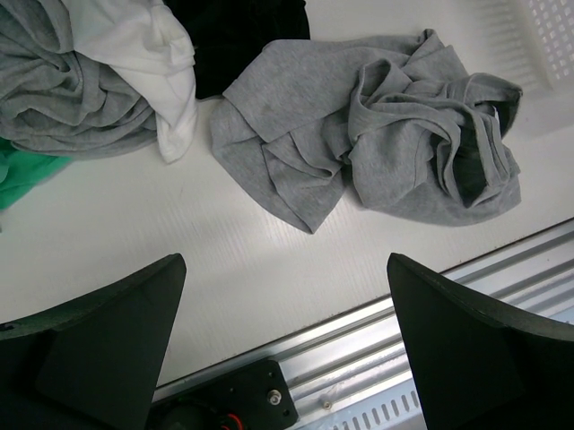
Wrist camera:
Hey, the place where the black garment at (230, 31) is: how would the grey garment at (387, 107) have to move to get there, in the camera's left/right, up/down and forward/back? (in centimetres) left by 14.0, then up by 8.2, then forward by 3.1
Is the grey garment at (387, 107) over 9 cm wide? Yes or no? yes
